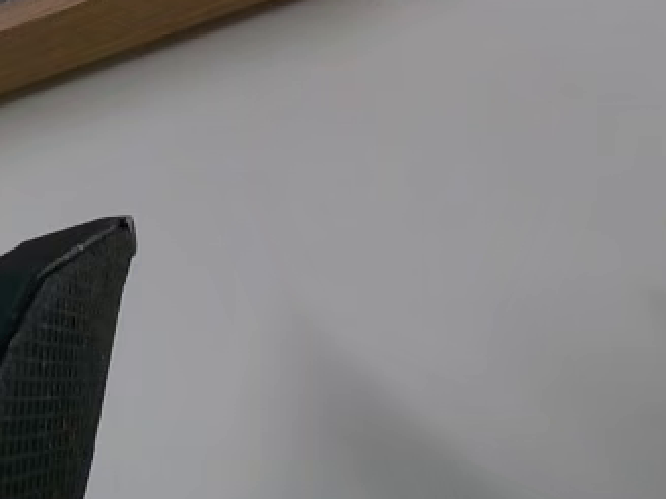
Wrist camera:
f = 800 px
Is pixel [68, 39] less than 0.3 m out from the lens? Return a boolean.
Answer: true
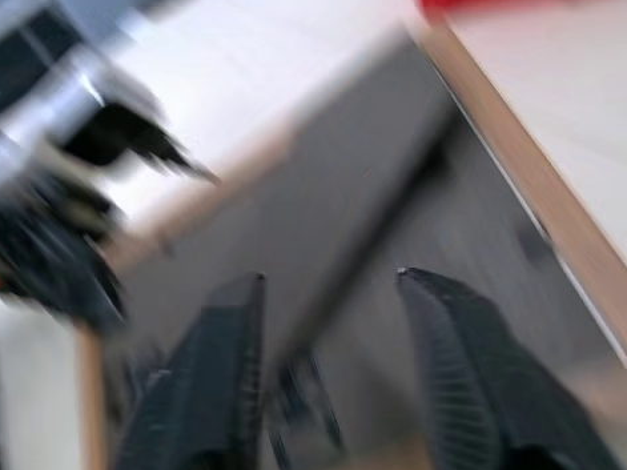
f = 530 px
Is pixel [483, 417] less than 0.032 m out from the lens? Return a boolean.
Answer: false
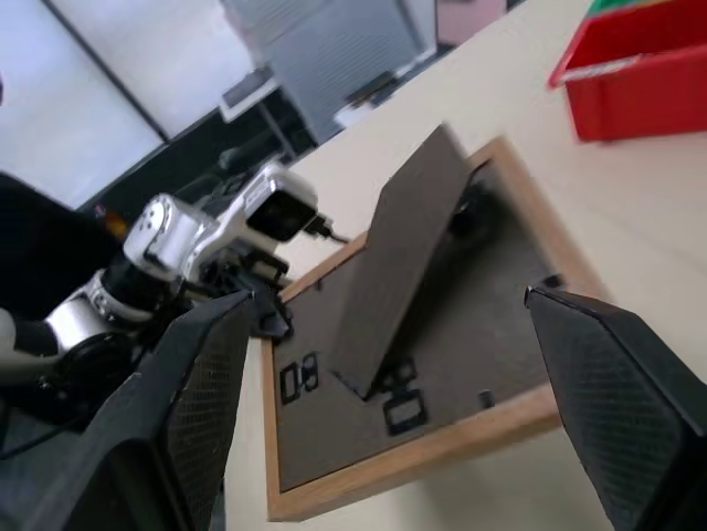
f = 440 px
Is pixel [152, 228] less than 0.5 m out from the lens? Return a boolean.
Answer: true
